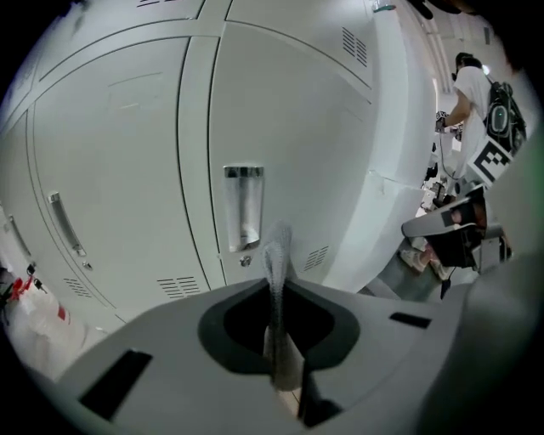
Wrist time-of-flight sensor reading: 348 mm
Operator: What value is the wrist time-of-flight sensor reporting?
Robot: The wrist time-of-flight sensor is reporting 348 mm.
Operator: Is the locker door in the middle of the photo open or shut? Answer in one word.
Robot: Shut
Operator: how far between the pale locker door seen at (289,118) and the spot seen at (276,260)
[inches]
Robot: My estimate is 5.6 inches.
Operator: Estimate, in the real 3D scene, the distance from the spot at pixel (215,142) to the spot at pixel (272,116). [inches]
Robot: I'd say 2.4 inches.
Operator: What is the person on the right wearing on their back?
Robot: The person has a dark backpack on their back.
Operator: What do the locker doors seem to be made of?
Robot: The locker doors seem to be made of painted metal.
